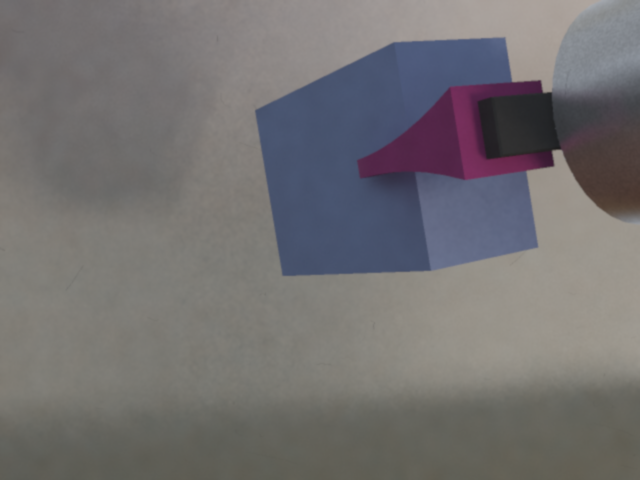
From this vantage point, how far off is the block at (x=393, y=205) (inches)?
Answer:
11.0 inches
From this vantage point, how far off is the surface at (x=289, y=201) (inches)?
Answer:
13.7 inches
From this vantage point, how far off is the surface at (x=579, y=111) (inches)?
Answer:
7.8 inches
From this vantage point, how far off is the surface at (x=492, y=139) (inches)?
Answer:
7.8 inches
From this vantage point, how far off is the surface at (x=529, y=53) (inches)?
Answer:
18.8 inches
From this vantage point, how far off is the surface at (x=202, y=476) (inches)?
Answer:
27.9 inches
